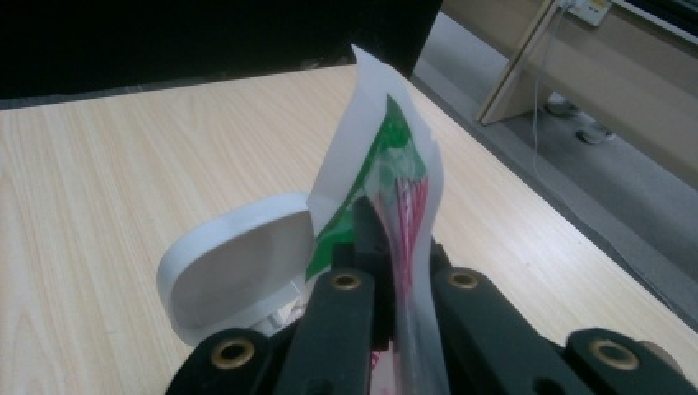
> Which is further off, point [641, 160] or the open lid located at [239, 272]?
point [641, 160]
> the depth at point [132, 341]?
25.5 centimeters
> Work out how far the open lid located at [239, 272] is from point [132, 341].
16.8 centimeters
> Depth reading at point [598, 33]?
126.5 centimeters
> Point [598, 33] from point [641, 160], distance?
99.1 centimeters
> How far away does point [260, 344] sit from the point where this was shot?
5.8 centimeters
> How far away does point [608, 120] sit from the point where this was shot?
134.2 centimeters
